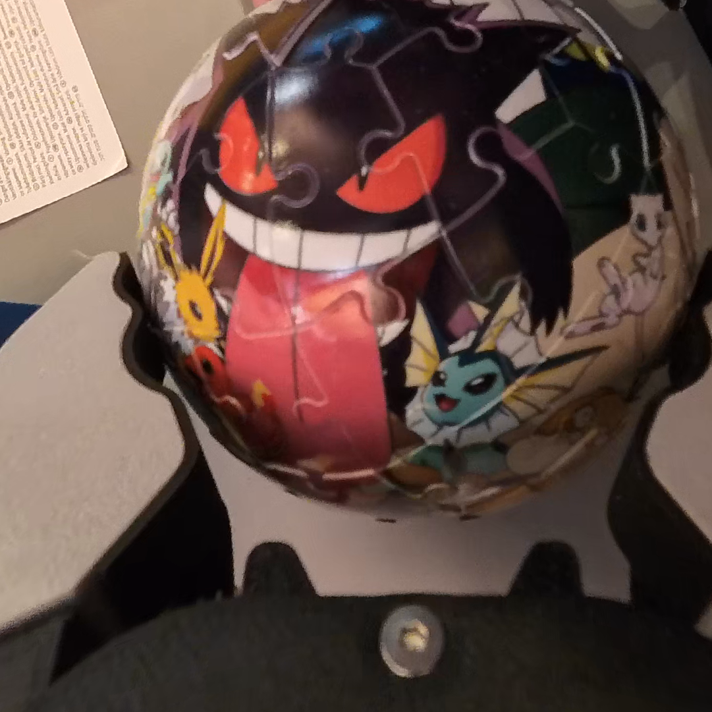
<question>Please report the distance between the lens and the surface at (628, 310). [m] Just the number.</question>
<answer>0.081</answer>
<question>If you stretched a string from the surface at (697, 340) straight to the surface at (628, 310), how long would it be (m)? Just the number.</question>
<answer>0.015</answer>
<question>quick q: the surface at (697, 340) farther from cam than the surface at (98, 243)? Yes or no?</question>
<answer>no</answer>
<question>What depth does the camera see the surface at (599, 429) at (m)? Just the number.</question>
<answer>0.093</answer>
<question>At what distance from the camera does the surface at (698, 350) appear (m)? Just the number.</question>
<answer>0.085</answer>
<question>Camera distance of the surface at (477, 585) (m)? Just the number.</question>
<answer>0.207</answer>
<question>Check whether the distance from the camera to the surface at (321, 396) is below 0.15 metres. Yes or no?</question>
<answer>yes</answer>
